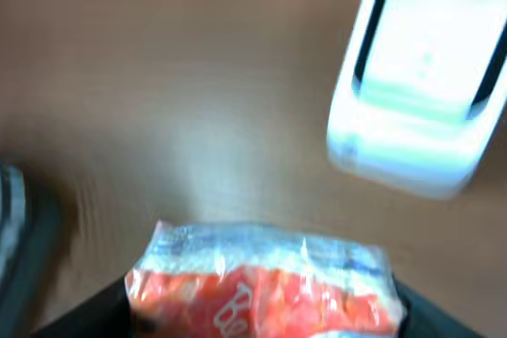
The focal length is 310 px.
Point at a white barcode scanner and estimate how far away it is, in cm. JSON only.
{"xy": [432, 94], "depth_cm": 16.8}
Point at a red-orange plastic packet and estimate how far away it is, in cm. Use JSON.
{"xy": [263, 281], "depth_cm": 6.6}
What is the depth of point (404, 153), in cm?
19.9
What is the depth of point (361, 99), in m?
0.18
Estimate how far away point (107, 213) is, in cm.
31.1
